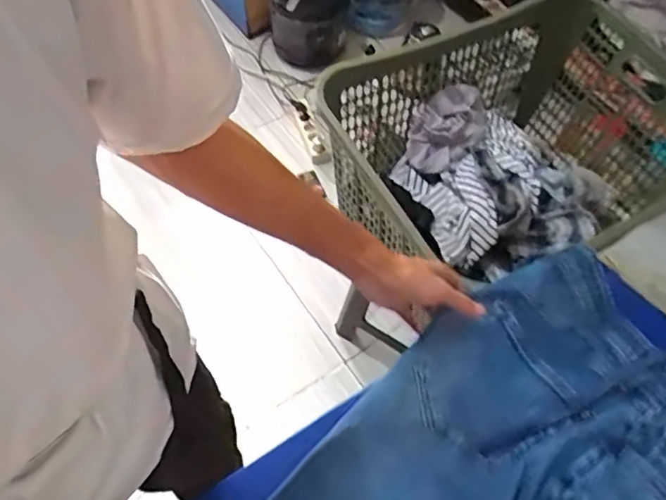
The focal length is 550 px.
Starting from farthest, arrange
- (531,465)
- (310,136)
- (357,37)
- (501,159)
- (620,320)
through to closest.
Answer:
(357,37) > (310,136) > (501,159) > (620,320) > (531,465)

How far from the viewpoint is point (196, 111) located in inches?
14.60

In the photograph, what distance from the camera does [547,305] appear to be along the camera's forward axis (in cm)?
59.1

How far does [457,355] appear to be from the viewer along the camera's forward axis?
0.564 m

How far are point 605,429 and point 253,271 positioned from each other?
1.101m

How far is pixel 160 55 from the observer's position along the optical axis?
32.7cm

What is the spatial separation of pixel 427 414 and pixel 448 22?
70.71 inches

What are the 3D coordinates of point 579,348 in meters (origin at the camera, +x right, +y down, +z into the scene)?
(0.254, 0.102, 0.570)

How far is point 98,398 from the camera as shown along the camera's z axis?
37.2cm

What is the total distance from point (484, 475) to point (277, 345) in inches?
37.42

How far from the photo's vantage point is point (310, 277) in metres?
1.483

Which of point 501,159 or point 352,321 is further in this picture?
point 352,321

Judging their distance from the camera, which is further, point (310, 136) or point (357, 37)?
point (357, 37)

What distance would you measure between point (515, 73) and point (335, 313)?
28.23 inches

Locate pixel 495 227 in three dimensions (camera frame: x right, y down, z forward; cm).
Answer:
(26.9, -3.7, 91.8)

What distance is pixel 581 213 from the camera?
1033mm

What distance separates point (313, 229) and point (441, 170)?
52.2cm

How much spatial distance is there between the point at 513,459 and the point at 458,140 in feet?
1.914

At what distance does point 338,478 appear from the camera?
52.5cm

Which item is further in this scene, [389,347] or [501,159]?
[389,347]

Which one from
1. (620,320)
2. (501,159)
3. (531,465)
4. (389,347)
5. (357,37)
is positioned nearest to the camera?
(531,465)

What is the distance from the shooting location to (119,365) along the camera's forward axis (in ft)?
1.258

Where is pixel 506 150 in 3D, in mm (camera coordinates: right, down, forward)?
(310, -178, 990)
